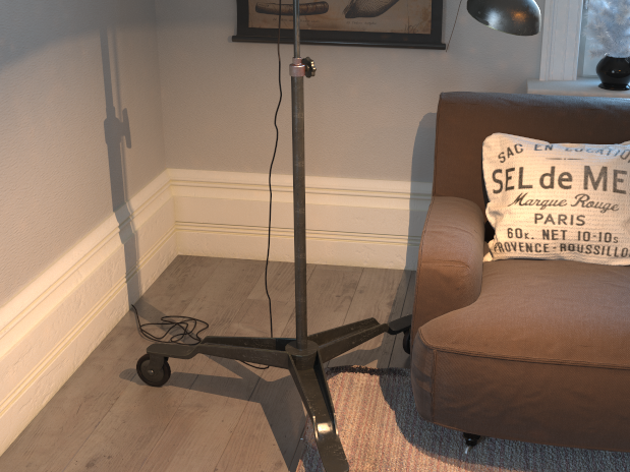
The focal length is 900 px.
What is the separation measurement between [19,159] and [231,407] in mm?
915

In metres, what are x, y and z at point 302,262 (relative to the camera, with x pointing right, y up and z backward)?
(-0.03, -0.07, -2.46)

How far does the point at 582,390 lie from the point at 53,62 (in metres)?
1.73

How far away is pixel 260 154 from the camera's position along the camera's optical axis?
353cm

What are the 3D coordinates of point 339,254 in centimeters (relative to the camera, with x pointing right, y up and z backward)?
(10, -7, -357)

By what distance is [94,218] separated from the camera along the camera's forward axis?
302 cm

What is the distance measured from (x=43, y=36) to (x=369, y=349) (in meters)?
1.38

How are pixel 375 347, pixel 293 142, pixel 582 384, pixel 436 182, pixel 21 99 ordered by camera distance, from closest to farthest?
pixel 582 384
pixel 293 142
pixel 21 99
pixel 436 182
pixel 375 347

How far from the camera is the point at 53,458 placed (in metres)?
2.47

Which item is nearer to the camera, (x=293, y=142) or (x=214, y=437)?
(x=293, y=142)

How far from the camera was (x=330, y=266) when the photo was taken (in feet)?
11.8

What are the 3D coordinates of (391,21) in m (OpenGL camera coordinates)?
(0.27, 0.77, -3.20)

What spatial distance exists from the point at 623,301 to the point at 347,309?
1182mm

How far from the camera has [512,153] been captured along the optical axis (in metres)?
2.58

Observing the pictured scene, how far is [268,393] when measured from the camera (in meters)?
2.73

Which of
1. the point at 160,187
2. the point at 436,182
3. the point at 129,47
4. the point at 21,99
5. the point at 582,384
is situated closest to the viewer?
the point at 582,384

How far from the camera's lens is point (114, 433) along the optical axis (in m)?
2.56

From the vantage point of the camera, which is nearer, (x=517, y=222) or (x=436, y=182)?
(x=517, y=222)

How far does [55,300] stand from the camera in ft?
9.01

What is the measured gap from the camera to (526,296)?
231 centimetres

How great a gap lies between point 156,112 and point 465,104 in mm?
1315

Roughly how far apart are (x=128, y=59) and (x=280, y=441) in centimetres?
148

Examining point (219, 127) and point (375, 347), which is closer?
point (375, 347)
